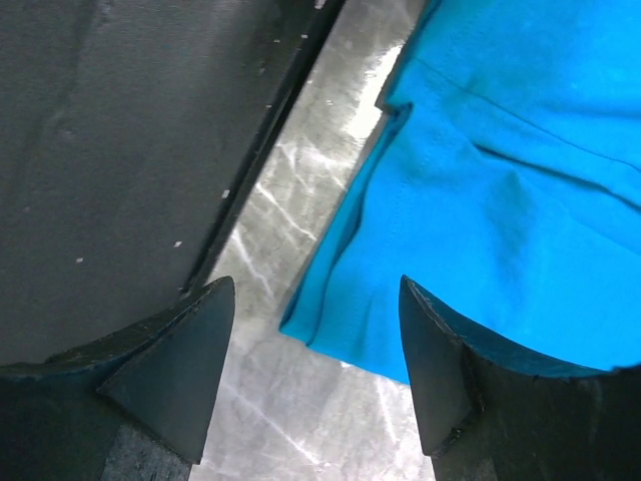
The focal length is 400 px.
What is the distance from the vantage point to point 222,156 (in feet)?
0.488

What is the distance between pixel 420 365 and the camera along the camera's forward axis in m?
0.114

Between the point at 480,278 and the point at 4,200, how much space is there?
192 mm

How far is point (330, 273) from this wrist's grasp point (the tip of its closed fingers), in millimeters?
20

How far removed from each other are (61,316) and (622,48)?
9.95 inches

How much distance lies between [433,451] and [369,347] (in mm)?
80

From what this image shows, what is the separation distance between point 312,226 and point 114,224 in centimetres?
7.6

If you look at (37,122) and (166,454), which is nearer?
(166,454)

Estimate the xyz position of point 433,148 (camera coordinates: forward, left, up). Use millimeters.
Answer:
(161, -43, 37)

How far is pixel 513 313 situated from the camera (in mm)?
189

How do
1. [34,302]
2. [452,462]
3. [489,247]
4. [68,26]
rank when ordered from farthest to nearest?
[489,247]
[34,302]
[68,26]
[452,462]

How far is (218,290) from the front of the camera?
5.14 inches

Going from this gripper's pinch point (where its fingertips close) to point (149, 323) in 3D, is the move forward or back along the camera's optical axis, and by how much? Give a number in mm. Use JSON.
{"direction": "back", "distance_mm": 49}

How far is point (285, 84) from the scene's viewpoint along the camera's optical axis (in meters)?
0.148

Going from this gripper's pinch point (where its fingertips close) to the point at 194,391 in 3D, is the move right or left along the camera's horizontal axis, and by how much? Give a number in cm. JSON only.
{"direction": "left", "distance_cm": 3.1}

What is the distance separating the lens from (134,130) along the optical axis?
5.51 inches

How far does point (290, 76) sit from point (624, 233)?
0.174 metres

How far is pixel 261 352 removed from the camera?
0.568 feet

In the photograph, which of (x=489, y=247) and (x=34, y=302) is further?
(x=489, y=247)

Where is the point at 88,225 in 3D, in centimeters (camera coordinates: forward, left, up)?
(14.5, 8.9, 0.5)

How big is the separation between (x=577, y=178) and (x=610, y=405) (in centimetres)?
16.6

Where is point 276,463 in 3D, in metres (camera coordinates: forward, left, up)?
(0.189, 0.025, -0.109)

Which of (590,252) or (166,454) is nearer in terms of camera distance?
(166,454)

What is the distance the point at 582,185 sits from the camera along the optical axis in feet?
0.587

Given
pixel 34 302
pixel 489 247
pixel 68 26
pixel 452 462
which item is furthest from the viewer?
pixel 489 247

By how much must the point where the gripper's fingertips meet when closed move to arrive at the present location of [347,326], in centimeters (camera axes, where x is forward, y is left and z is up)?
(2.5, -1.4, -2.0)

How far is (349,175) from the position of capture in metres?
0.162
